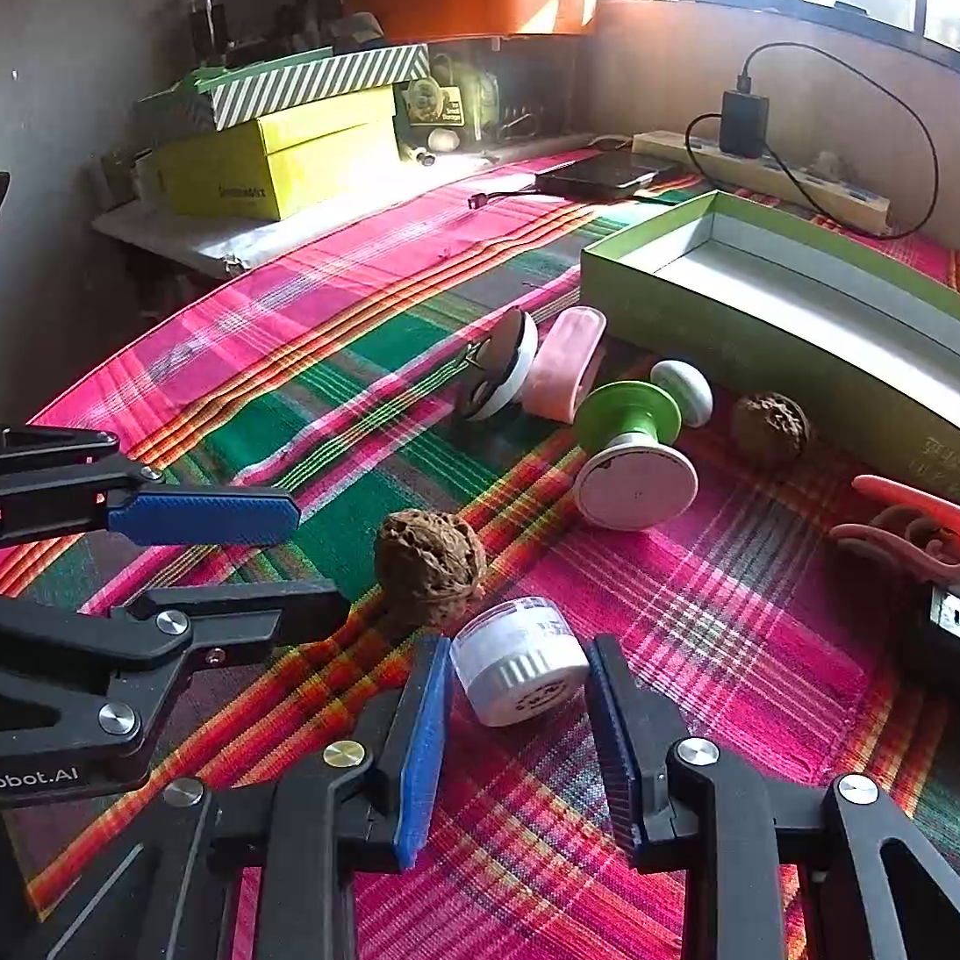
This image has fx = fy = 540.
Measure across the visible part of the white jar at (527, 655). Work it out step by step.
True span: about 2.6 cm
Endpoints: (462, 687), (573, 633)
Span in the image = sqrt((573 - 462)^2 + (687 - 633)^2) = 123 px
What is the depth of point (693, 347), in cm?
19.6
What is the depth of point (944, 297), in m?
0.207
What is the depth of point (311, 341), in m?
0.237
